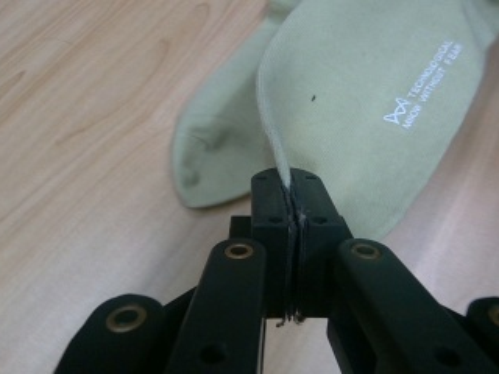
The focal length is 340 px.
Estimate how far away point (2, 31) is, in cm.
23.4
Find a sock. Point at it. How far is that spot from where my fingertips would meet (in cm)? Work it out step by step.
Where the fingertips would meet: at (280, 209), depth ≈ 11.4 cm
Sock: at (371, 67), depth ≈ 11.6 cm
Ahead = object depth - fingertip depth = 11.6 - 11.4 = 0.2 cm
Right of the fingertips ≈ 3.2 cm
Down from the fingertips ≈ -4.9 cm
Distance = √(ahead² + right² + down²) = √(0.2² + 3.2² + (-4.9)²) = 5.9 cm
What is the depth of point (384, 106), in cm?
11.1
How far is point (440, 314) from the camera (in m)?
0.056
